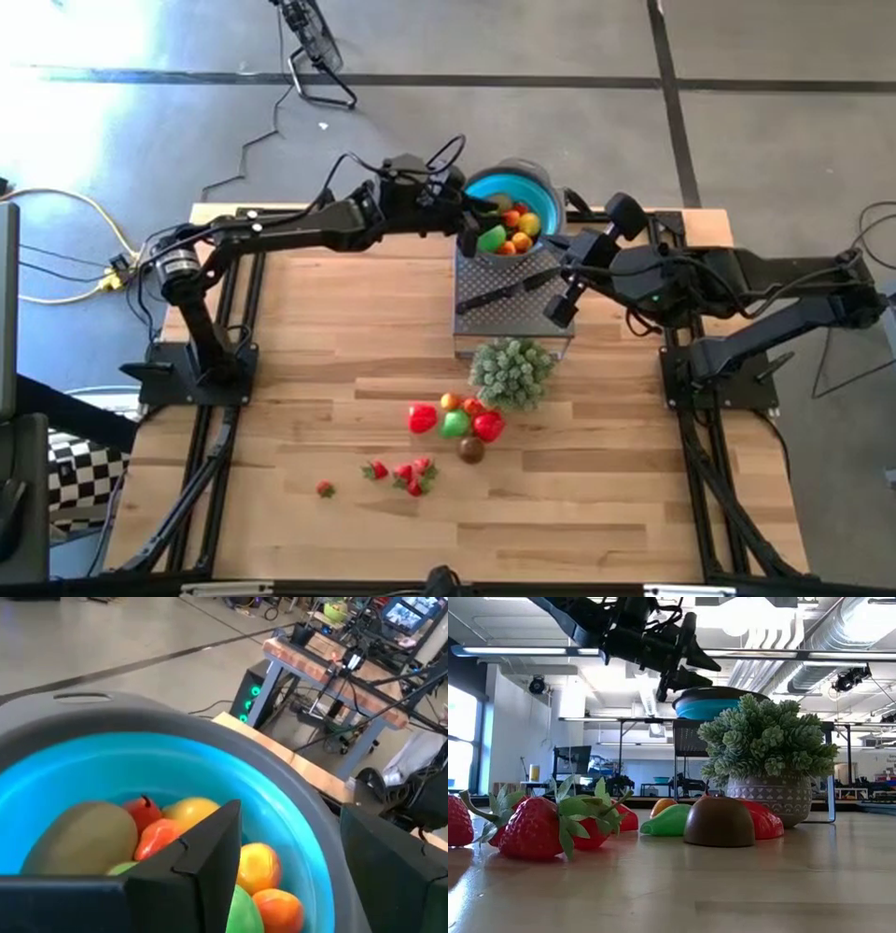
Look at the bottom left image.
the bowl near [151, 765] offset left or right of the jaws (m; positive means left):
0.09
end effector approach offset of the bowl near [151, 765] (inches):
4
